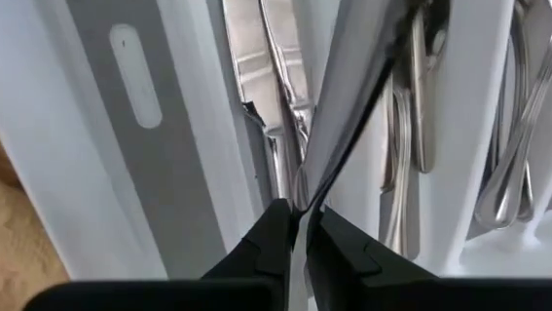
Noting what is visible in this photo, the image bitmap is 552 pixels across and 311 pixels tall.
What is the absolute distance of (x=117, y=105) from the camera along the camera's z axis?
5.10 inches

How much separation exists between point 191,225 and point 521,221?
200 mm

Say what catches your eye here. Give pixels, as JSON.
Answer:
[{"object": "knife", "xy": [346, 105]}]

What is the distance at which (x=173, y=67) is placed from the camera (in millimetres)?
132

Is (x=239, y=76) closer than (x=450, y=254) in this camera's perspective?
Yes

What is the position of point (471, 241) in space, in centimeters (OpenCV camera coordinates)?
(12.6, 5.5, 20.5)

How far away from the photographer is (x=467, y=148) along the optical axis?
15.9cm

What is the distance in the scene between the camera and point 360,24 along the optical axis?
0.131 metres

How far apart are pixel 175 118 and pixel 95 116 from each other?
0.031m

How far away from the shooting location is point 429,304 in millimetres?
39

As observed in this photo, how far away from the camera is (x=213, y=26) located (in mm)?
128

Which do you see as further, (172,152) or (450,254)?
(450,254)

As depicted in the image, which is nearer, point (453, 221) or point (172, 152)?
point (172, 152)

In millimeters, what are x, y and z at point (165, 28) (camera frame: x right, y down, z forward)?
(-45, -51, 127)

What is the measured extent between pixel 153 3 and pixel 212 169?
0.072 meters

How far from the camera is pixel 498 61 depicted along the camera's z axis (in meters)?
0.138

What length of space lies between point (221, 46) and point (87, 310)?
0.116 metres

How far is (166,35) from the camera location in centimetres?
12.8
